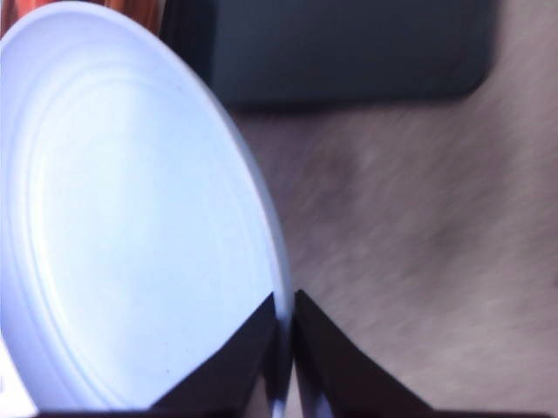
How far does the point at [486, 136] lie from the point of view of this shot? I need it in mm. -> 201mm
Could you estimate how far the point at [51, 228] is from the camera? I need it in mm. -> 208mm
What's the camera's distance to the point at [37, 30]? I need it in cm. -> 14.6cm
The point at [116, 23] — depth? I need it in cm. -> 13.0cm
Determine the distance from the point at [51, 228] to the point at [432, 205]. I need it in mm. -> 201mm
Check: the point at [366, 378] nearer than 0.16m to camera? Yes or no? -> yes
